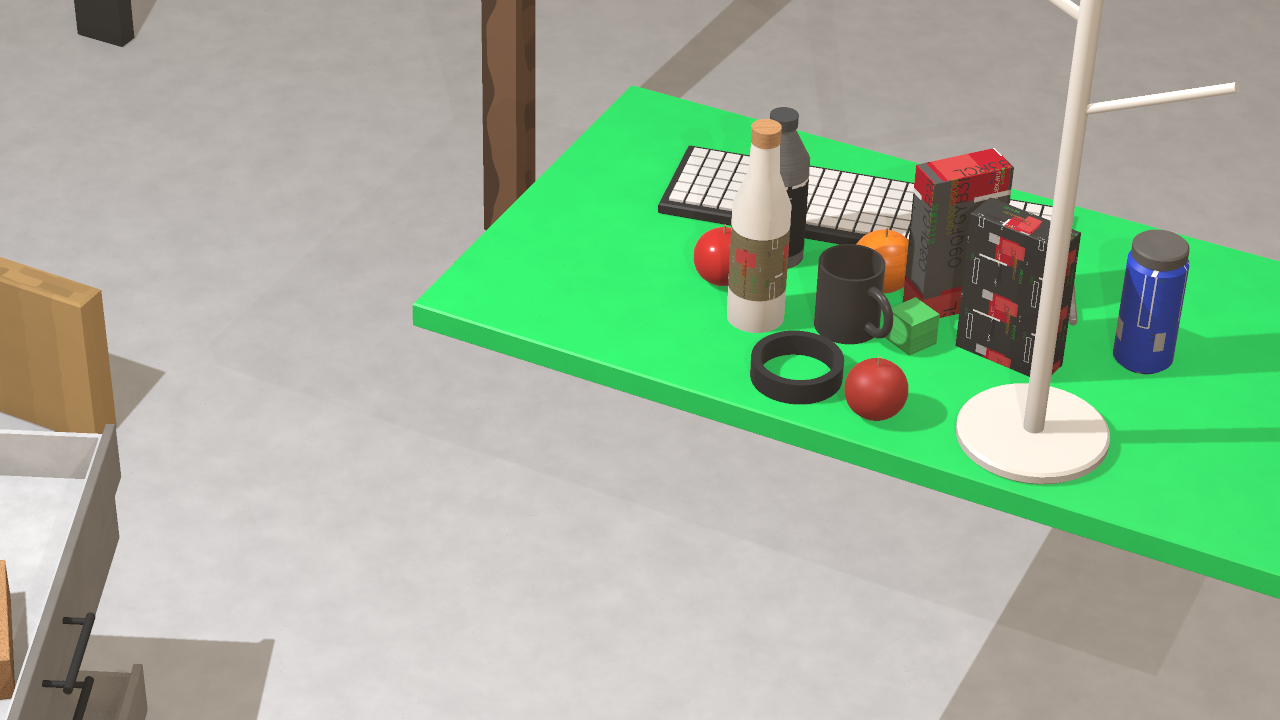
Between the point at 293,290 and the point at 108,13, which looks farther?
the point at 108,13

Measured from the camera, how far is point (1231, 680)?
3775 mm

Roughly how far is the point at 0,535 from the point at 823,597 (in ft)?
3.93

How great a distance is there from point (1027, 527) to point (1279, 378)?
4.192ft

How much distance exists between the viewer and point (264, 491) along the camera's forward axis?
4.06 metres

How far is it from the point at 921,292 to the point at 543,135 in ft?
7.05

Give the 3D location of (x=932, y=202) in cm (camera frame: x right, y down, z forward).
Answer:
(29.6, -15.9, 275.5)

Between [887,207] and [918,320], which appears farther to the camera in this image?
[887,207]

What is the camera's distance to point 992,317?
9.062 ft

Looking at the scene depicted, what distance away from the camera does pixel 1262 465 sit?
2.66 m

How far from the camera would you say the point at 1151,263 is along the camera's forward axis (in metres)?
2.70

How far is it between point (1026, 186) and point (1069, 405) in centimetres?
213.0

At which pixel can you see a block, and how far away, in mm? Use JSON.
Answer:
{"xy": [913, 326], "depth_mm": 2775}

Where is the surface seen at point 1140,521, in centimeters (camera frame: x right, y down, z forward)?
(47.6, 15.3, 258.8)

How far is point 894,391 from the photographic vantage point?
2.67 metres

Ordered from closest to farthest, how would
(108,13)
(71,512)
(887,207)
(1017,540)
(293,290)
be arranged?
(887,207)
(71,512)
(1017,540)
(293,290)
(108,13)

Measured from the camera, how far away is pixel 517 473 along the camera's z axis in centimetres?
410.9

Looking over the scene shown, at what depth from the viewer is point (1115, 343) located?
278.4cm
